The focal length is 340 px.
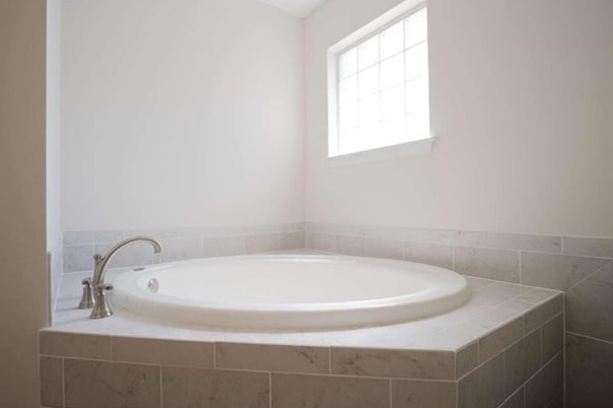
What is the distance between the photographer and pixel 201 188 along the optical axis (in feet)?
8.14

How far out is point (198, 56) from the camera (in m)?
2.47

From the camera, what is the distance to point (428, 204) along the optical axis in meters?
2.02

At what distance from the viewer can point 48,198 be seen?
3.89 ft

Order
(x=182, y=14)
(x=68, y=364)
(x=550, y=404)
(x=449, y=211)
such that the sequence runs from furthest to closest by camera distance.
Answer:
(x=182, y=14), (x=449, y=211), (x=550, y=404), (x=68, y=364)

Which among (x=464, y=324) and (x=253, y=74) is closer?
(x=464, y=324)

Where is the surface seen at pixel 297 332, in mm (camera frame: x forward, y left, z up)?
(1037, 26, -390)

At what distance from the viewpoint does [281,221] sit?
2.88 meters

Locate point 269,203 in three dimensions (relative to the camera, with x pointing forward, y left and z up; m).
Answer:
(2.83, 0.31, 0.00)

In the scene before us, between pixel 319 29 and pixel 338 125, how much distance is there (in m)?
0.83

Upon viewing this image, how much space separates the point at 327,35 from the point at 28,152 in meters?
2.34

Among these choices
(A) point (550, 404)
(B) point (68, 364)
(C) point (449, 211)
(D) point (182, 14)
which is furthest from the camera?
(D) point (182, 14)

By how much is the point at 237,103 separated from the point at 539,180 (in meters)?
2.06

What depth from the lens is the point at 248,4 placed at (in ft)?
8.94

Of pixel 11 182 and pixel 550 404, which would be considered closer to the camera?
pixel 11 182

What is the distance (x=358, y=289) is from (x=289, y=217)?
3.57 ft

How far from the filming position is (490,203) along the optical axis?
1.72m

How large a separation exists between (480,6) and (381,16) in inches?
29.7

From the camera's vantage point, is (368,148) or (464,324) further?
(368,148)

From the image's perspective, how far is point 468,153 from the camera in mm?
1803

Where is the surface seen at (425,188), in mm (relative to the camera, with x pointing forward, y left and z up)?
(2031, -713, 94)

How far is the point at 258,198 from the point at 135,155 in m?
0.94

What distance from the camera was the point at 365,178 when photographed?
2426 millimetres
